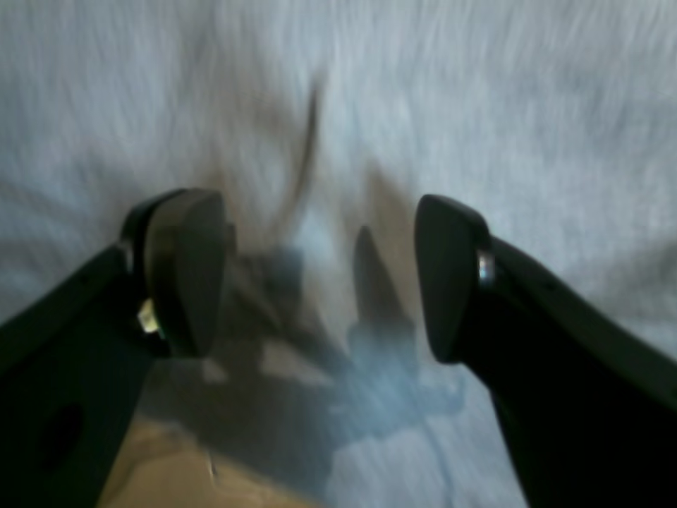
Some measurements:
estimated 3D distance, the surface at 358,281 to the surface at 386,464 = 9.7cm
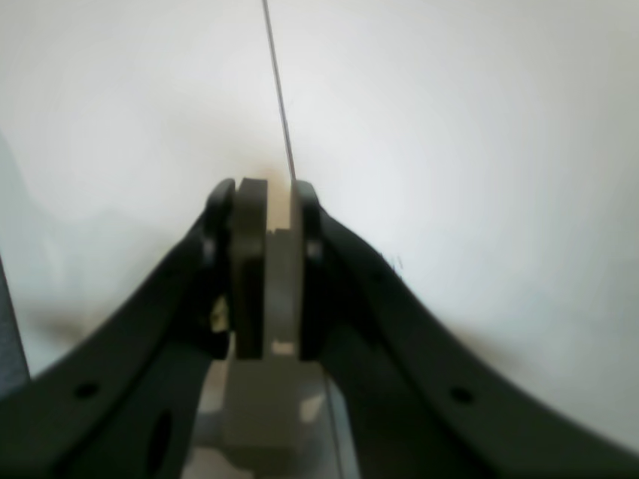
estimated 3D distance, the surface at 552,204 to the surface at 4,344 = 22.7cm
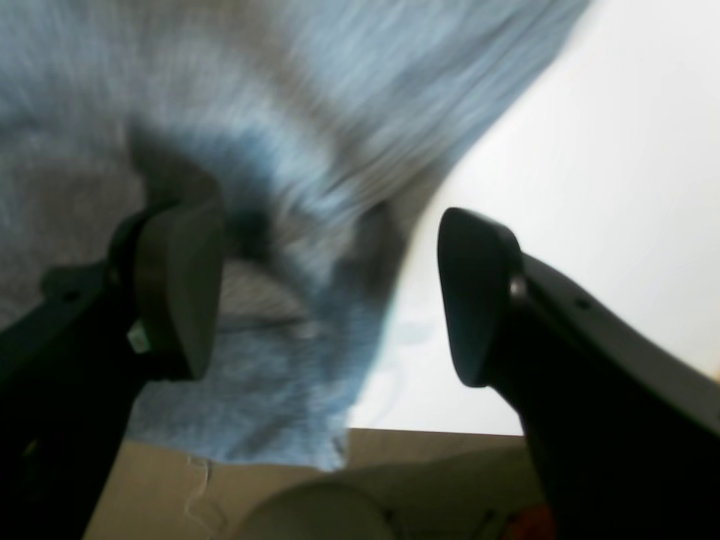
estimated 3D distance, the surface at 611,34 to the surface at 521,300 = 12.9cm
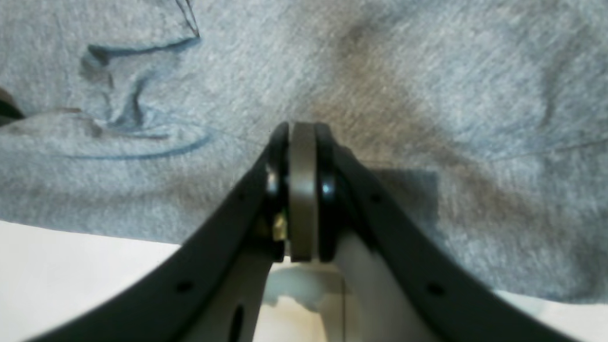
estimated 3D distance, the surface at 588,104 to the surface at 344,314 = 15.0cm
